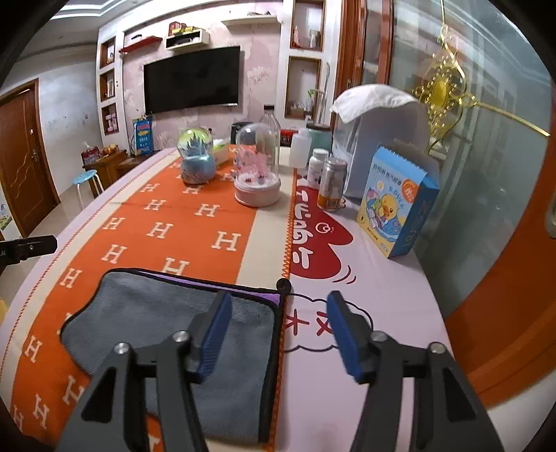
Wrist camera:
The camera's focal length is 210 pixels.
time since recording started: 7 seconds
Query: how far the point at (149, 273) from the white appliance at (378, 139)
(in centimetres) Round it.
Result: 52 cm
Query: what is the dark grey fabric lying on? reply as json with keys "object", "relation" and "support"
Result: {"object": "dark grey fabric", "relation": "on", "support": "table with a patterned tablecloth"}
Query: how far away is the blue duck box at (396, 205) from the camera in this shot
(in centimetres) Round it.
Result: 32 cm
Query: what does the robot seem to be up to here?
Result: it looks like it's handling or folding the dark grey cloth on the table.
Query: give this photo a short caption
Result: robot gripper over a cloth-covered table
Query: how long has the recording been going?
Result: 7 seconds
